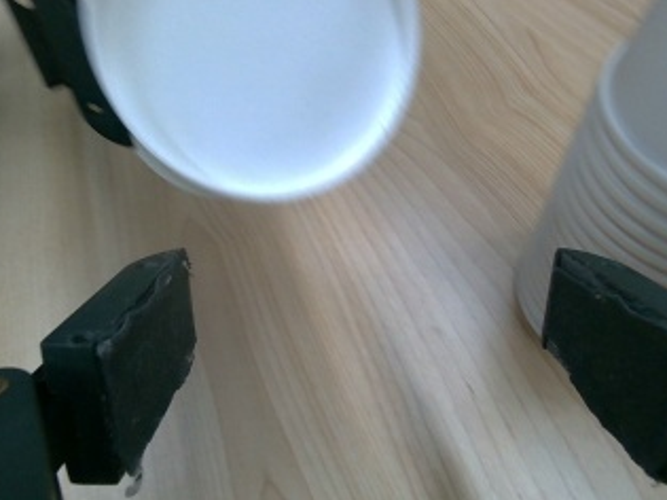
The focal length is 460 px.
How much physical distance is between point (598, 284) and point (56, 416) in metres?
0.088

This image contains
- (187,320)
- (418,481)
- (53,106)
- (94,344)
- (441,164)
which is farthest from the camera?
(53,106)

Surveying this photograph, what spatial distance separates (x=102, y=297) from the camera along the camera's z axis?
75 millimetres

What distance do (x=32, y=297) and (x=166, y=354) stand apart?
0.176 m

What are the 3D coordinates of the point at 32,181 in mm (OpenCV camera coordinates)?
(-172, -39, 260)

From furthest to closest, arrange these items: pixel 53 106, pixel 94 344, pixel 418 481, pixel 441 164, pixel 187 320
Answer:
pixel 53 106 > pixel 441 164 > pixel 418 481 > pixel 187 320 > pixel 94 344

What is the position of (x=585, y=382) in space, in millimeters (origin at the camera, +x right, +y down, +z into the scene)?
(45, 24, 83)

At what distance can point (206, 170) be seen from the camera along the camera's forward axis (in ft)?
0.263

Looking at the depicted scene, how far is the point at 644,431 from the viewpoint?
6.9cm

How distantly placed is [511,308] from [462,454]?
6.0 cm

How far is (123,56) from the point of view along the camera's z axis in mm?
78

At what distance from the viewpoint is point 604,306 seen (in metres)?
0.077

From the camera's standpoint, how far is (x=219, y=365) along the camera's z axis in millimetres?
187

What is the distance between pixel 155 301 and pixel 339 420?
0.362 feet

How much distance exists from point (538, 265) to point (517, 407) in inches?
2.01

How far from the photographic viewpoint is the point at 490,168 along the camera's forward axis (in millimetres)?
223

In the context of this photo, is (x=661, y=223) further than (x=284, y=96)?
Yes

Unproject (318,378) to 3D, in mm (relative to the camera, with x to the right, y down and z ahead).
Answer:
(-6, 50, 179)

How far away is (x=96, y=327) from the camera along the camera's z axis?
0.216 feet

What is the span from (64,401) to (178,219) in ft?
0.576

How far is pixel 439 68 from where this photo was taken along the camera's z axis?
0.877 ft

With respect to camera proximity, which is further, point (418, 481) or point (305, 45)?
point (418, 481)

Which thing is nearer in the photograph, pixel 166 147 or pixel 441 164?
pixel 166 147
